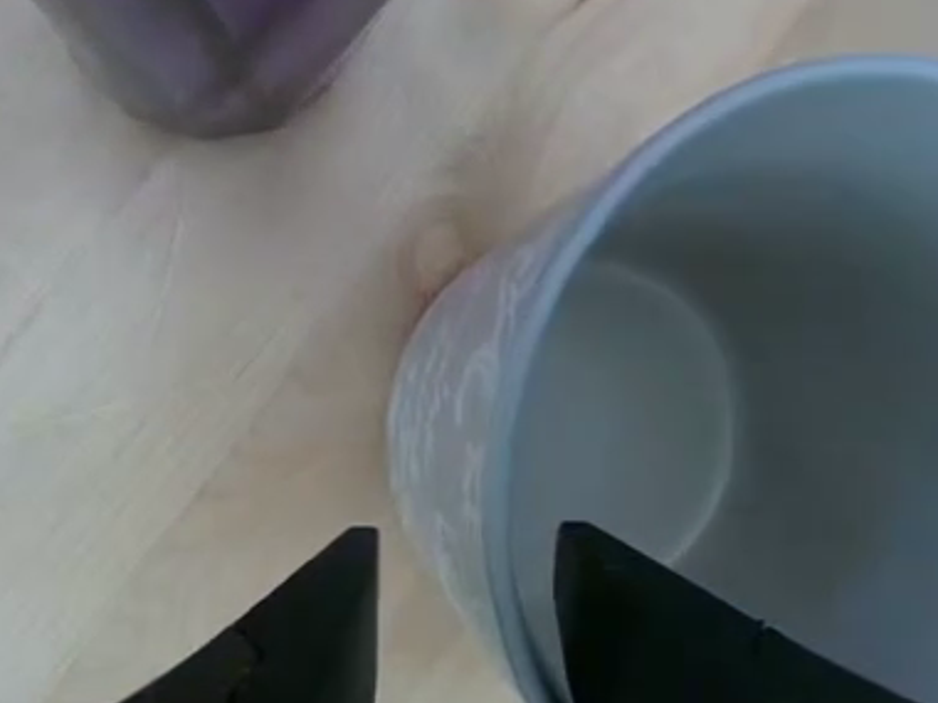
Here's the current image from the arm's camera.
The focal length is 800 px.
Please say if the grey handled mug at pixel column 793, row 366 is on the left or right of the tool.
Right.
How much does the wrist need to advance for the fingertips to be even with the grey handled mug at pixel column 793, row 366?
~67 millimetres.
